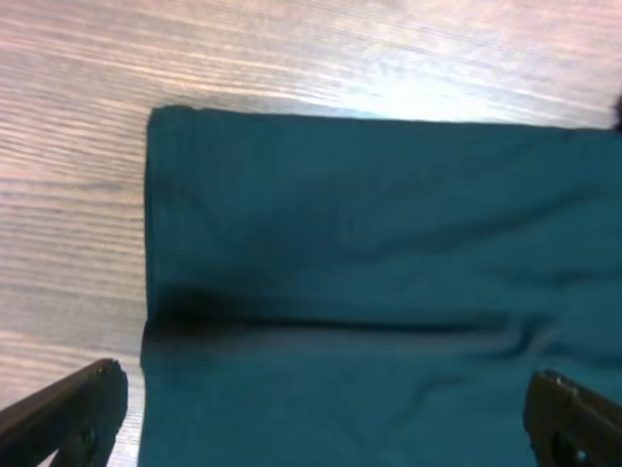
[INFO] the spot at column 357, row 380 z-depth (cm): 32.8
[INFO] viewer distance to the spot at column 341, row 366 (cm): 32.6
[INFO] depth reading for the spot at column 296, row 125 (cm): 31.6
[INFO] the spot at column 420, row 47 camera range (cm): 32.4
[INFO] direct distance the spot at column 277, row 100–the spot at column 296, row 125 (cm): 2.3
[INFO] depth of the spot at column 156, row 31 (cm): 30.7
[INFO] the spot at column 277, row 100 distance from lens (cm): 31.7
